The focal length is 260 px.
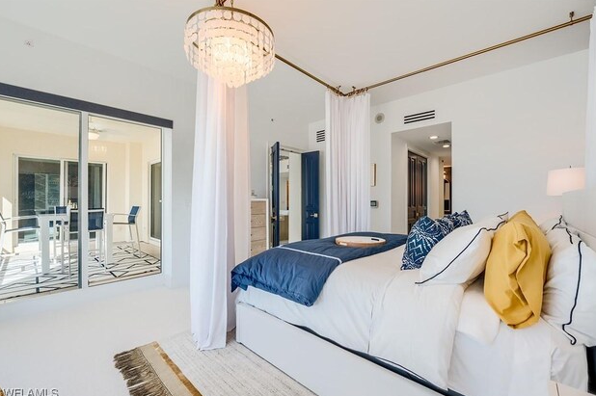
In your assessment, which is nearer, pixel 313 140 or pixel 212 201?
pixel 212 201

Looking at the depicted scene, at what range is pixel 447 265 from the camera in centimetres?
118

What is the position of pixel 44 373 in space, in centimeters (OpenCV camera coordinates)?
(-166, 115, 173)

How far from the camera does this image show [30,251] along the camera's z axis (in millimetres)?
3547

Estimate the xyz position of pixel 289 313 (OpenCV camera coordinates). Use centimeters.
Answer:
(-5, 74, 168)

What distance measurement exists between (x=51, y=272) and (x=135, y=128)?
2.39 meters

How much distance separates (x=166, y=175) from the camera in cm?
360

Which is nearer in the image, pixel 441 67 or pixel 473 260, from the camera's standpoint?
pixel 473 260

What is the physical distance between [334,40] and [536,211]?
9.85 feet

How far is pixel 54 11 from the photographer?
233 centimetres

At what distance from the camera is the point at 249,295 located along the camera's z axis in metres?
1.99

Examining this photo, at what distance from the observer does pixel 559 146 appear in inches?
115

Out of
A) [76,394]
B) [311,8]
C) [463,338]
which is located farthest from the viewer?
[311,8]

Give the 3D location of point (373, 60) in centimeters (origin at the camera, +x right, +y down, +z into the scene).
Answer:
(86, -157, 299)

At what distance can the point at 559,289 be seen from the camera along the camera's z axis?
992mm

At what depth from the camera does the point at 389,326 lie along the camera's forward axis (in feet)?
4.00

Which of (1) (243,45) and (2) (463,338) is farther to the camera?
(1) (243,45)

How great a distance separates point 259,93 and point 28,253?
12.6 ft

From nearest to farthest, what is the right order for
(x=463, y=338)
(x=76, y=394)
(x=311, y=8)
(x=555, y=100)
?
(x=463, y=338)
(x=76, y=394)
(x=311, y=8)
(x=555, y=100)

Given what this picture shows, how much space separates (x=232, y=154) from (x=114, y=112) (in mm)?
1912

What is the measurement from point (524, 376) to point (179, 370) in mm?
1872

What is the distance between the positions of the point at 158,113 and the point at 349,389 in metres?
3.61

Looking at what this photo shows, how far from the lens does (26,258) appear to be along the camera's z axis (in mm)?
3590
